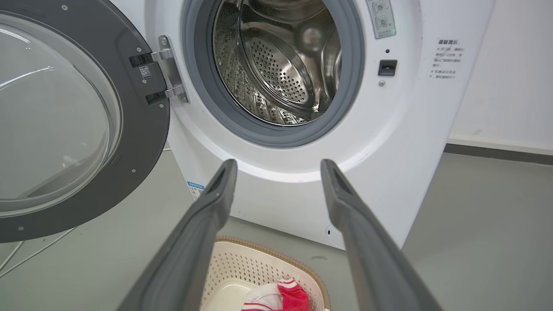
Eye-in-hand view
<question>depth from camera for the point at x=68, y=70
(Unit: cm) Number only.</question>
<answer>31.8</answer>
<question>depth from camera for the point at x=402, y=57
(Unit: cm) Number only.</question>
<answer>28.6</answer>
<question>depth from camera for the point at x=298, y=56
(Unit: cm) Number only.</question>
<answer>70.6</answer>
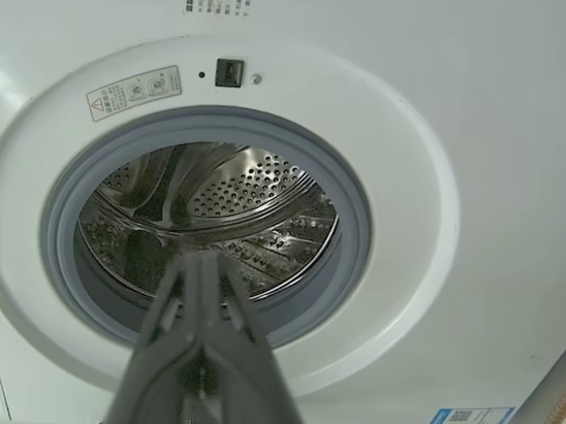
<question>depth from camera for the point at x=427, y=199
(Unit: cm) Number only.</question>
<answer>52.5</answer>
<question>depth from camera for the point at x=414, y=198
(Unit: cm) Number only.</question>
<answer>52.4</answer>
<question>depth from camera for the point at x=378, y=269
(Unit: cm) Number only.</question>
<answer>57.6</answer>
